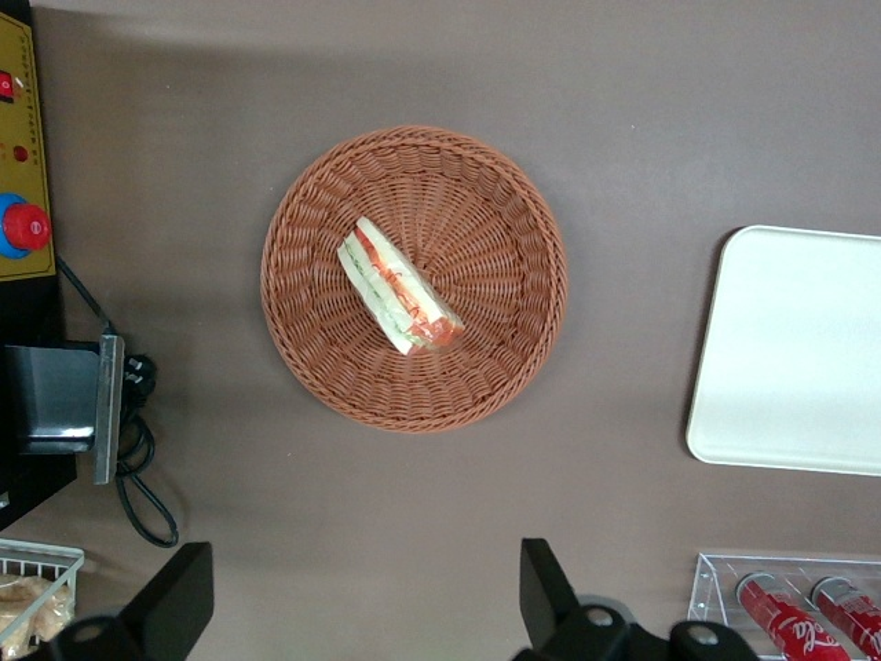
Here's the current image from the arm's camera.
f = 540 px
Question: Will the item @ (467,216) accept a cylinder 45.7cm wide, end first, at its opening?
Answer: No.

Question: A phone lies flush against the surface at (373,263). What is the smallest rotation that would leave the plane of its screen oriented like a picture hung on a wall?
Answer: About 43°.

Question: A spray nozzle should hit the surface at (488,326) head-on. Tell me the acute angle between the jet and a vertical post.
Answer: About 7°.

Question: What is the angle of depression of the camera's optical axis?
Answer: About 79°.

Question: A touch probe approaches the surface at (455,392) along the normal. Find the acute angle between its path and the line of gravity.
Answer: About 46°.

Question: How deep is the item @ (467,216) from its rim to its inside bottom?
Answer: About 4.2cm.

